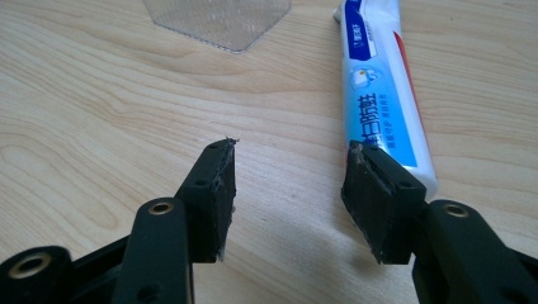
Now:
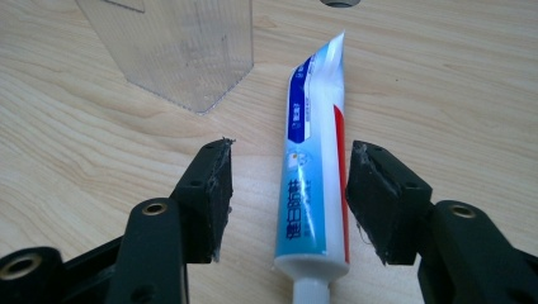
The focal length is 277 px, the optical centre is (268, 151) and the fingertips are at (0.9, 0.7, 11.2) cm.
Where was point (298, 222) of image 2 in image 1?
[378, 135]
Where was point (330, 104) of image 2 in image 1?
[390, 30]
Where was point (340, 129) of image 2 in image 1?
[403, 53]
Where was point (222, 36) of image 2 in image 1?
out of view
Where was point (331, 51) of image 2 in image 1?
out of view
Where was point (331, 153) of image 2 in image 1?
[401, 73]
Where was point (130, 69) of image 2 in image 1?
[156, 12]
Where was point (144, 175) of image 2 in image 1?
[179, 111]
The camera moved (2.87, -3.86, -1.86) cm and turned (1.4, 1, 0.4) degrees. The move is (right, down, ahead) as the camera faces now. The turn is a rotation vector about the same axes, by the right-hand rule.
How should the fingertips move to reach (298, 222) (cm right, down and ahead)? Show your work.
In image 1: (378, 135)
Lens distortion: small
Corrected for the turn = (378, 135) rotated by (-1.4, -1, -0.4) degrees = (372, 141)
Shift in y = 141 - 222 = -81 px
Pixels from centre = 141 - 151 = -10 px
Depth = (focal length * move down - pixels from centre * move ahead) / shift = (277 * (-3.86) - (-10) * (-1.86)) / (-81) = (-1069.22 - 18.6) / (-81) = -1087.82 / (-81) = 13.4 cm
Right of the camera = (x - centre x) * depth / focal length = (298 - 268) * 13.4 / 277 = 1.5 cm
Down from the camera = (y - centre y) * depth / focal length = (222 - 151) * 13.4 / 277 = 3.4 cm
Offset = (right, down, depth) - fingertips = (1.5, 3.4, 13.4) - (0.9, 0.7, 11.2) = (0.6, 2.7, 2.2) cm
If I closed now, would that point be between the fingertips? no
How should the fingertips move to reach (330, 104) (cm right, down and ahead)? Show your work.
In image 1: (390, 30)
Lens distortion: small
Corrected for the turn = (390, 30) rotated by (-1.4, -1, -0.4) degrees = (382, 38)
Shift in y = 38 - 104 = -66 px
Pixels from centre = 38 - 151 = -113 px
Depth = (focal length * move down - pixels from centre * move ahead) / shift = (277 * (-3.86) - (-113) * (-1.86)) / (-66) = (-1069.22 - 210.18) / (-66) = -1279.4 / (-66) = 19.4 cm
Right of the camera = (x - centre x) * depth / focal length = (330 - 268) * 19.4 / 277 = 4.3 cm
Down from the camera = (y - centre y) * depth / focal length = (104 - 151) * 19.4 / 277 = -3.3 cm
Offset = (right, down, depth) - fingertips = (4.3, -3.3, 19.4) - (0.9, 0.7, 11.2) = (3.4, -4.0, 8.2) cm
If I closed now, would that point be between the fingertips? no
